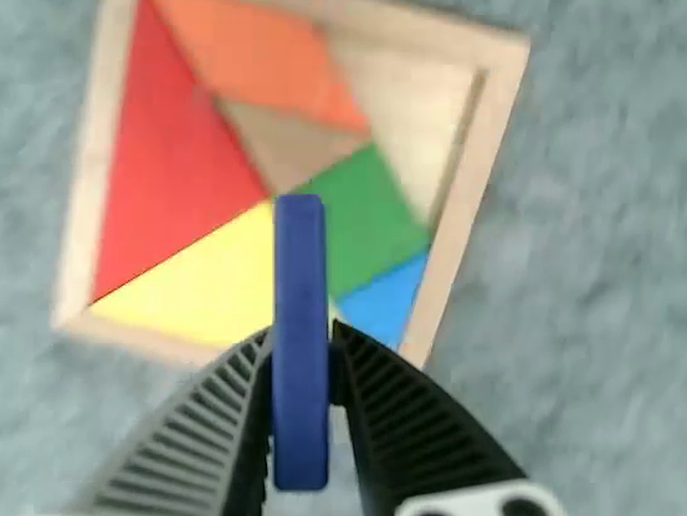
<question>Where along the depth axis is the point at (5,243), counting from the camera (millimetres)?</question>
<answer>About 199 mm</answer>
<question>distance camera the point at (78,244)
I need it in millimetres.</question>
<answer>About 186 mm</answer>
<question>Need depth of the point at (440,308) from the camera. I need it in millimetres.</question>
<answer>About 184 mm</answer>
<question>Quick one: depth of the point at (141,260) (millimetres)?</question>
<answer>About 184 mm</answer>
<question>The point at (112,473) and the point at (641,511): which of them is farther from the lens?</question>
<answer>The point at (641,511)</answer>
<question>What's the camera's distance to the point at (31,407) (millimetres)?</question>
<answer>About 206 mm</answer>
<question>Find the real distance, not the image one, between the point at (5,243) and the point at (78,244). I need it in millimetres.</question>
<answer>About 34 mm</answer>
